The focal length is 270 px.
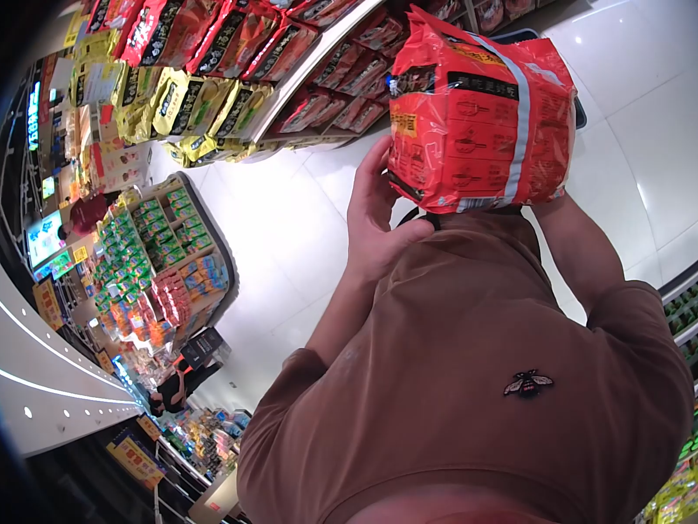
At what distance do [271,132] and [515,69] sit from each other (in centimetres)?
82.1

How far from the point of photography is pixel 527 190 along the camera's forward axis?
8.02 inches

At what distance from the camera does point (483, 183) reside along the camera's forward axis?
0.624ft

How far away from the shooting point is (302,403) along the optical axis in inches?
9.03

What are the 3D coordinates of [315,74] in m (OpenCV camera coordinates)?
(-0.122, -0.568, 0.668)

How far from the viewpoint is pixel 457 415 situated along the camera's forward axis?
0.482 feet

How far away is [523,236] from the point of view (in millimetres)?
394

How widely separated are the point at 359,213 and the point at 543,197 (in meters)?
0.197

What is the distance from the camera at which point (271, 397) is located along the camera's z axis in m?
0.294

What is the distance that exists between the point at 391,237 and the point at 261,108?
2.250 feet

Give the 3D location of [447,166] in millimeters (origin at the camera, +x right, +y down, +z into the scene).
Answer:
(73, -73, 184)

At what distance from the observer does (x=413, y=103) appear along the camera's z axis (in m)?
0.189

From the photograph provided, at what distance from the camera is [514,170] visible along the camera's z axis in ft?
0.615

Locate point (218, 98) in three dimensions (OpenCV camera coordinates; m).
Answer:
(-0.372, -0.438, 0.568)

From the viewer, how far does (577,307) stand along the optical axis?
30.5 cm

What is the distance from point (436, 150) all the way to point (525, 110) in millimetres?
89

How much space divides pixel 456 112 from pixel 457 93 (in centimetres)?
1.5
